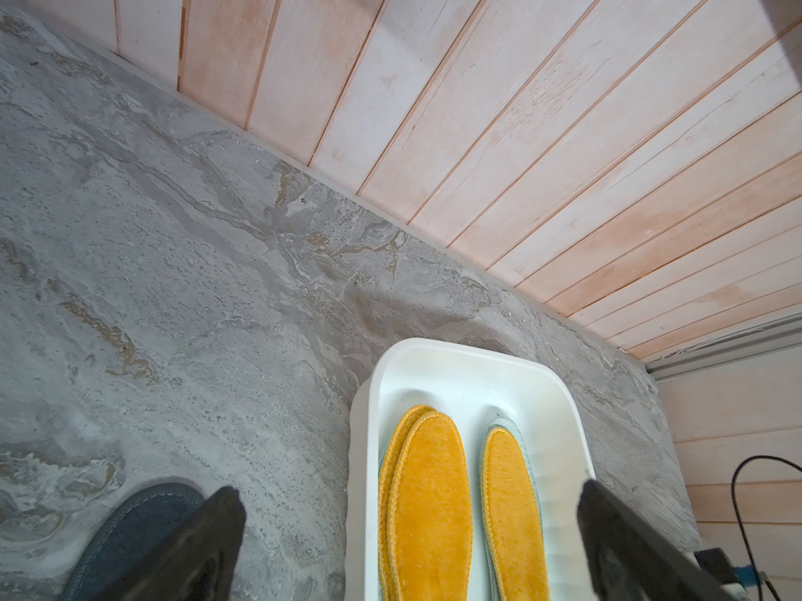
Approach-axis distance from fingertips to the yellow insole at (512, 514), please.
1) 8.8 inches
2) 5.3 inches
=> 2
hmm, the yellow insole at (512, 514)... left of my hand or right?
1) left
2) right
=> 2
What vertical correction in the tool frame aligns the tool tip with the yellow insole at (512, 514)?
1) down: 8.3 inches
2) up: 8.3 inches
=> 1
